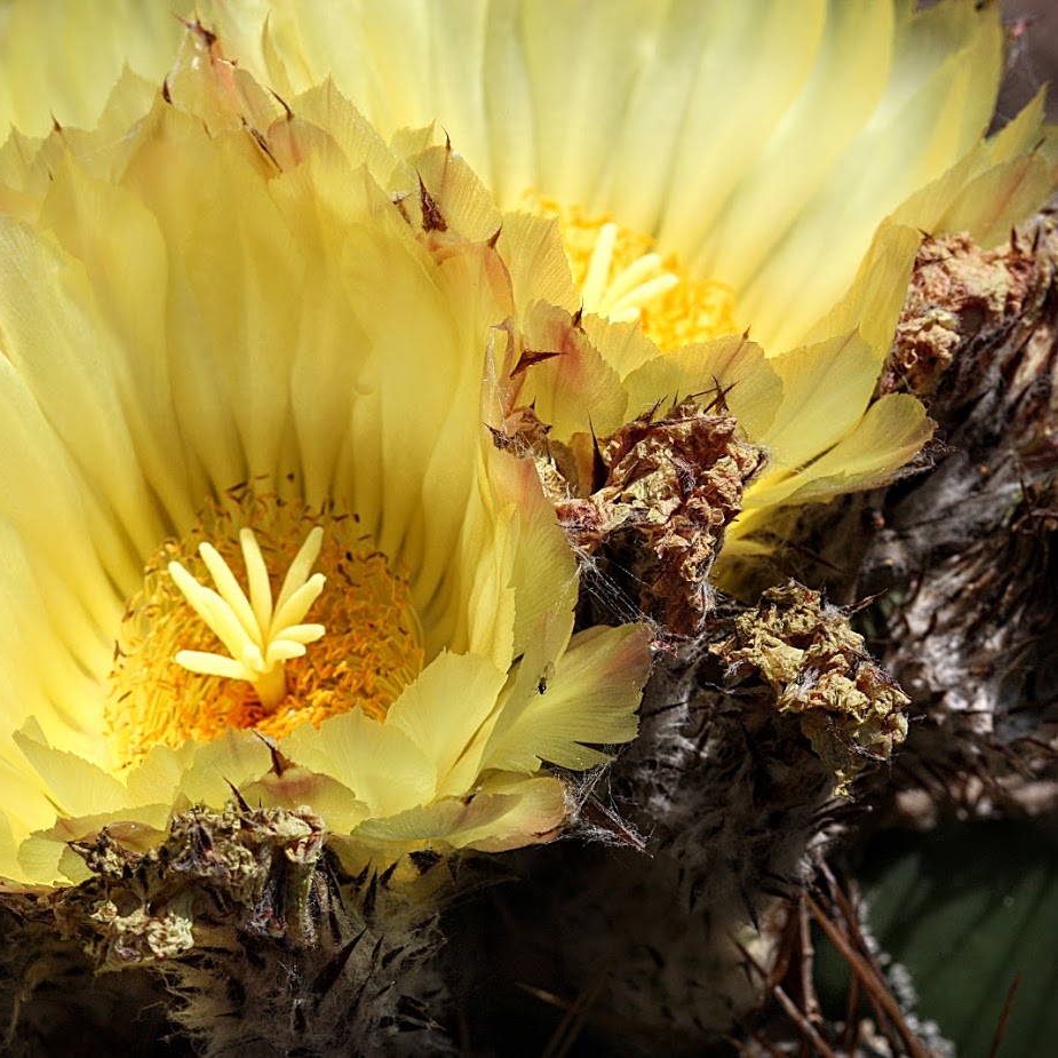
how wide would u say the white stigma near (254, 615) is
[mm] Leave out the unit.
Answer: 11
